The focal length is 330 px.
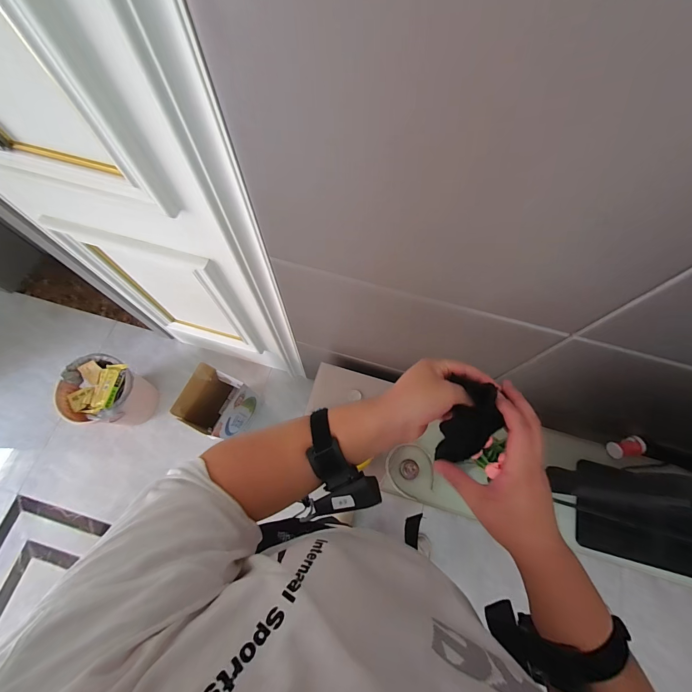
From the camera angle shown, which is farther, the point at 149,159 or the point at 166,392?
the point at 166,392

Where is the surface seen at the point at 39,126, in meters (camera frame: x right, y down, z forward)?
(-0.538, -0.385, 0.582)

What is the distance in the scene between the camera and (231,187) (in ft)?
1.66

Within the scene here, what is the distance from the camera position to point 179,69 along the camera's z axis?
0.36 metres

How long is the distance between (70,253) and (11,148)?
425mm

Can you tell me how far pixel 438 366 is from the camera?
0.39m

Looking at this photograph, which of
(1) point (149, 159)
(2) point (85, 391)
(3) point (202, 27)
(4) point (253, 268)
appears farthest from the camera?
(2) point (85, 391)

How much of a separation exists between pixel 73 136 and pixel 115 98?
0.34 m

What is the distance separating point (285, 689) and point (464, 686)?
0.13m

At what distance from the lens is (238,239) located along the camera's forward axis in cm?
61.7

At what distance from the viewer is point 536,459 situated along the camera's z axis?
34.3 cm

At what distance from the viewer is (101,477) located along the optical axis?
1.39 meters

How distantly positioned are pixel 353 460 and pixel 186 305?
102.0 centimetres

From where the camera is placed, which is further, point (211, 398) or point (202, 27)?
point (211, 398)

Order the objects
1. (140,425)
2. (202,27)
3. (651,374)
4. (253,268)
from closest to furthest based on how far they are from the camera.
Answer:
(202,27)
(253,268)
(651,374)
(140,425)

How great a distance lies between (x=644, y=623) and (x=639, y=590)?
0.11 metres

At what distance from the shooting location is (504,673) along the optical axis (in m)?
0.25

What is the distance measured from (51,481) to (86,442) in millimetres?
183

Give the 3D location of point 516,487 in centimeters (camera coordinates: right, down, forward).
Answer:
(16.8, 14.0, 32.7)

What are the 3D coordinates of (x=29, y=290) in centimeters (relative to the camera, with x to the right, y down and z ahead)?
(-154.0, -26.8, 161.1)

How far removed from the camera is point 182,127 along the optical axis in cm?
41.5

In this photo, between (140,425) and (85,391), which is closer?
(85,391)

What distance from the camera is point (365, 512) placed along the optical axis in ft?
4.67
